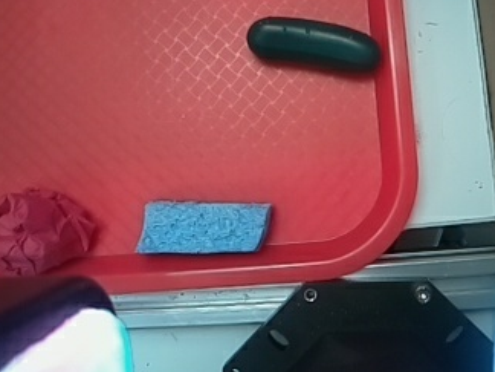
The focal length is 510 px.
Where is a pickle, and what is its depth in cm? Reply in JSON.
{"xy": [313, 43], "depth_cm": 27.4}
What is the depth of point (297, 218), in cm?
28.7
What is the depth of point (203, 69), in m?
0.294
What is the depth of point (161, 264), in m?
0.274
